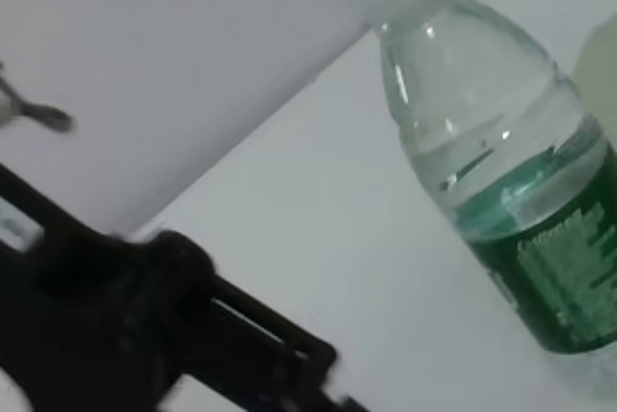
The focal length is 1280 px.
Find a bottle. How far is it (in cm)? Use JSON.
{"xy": [522, 172], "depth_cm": 40.0}
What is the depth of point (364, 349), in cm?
58.2
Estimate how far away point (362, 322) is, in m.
0.604
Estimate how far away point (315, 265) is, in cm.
68.3
